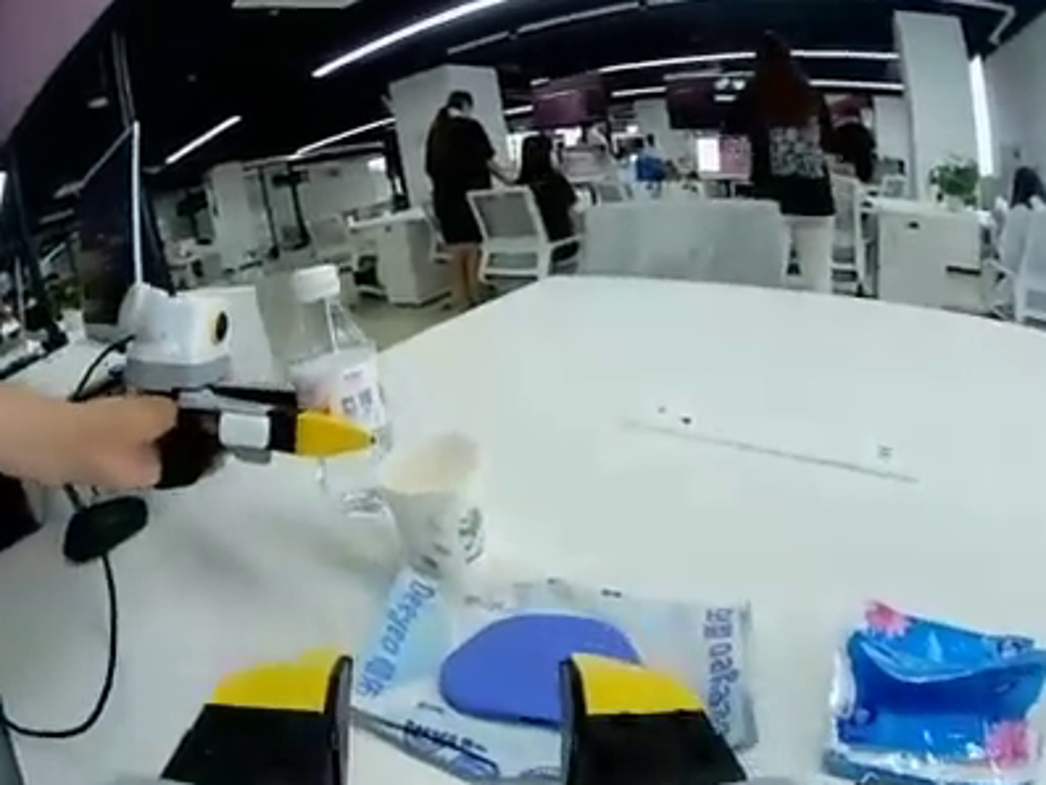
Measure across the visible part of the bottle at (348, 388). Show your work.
True span ≈ 5.5 cm
Endpoints: (299, 398), (379, 383)
Span in the image = √((379 − 299)² + (398 − 383)²) = 81 px
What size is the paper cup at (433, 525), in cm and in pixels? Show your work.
True span ≈ 8.9 cm
Endpoints: (427, 442), (438, 576)
Span in the image = √((438 − 427)² + (576 − 442)²) = 134 px
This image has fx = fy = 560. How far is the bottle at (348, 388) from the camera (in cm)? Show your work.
Distance from the camera = focal length × true span ÷ span in the image = 560 × 5.5 ÷ 81 = 38.0 cm
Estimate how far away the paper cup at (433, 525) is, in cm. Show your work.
Distance from the camera = focal length × true span ÷ span in the image = 560 × 8.9 ÷ 134 = 37.2 cm
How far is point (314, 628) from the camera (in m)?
0.336
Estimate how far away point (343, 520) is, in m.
0.452
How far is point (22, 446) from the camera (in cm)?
28.5
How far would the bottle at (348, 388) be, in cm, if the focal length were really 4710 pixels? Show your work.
Distance from the camera = focal length × true span ÷ span in the image = 4710 × 5.5 ÷ 81 = 319.8 cm
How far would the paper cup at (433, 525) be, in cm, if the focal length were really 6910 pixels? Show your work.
Distance from the camera = focal length × true span ÷ span in the image = 6910 × 8.9 ÷ 134 = 458.9 cm
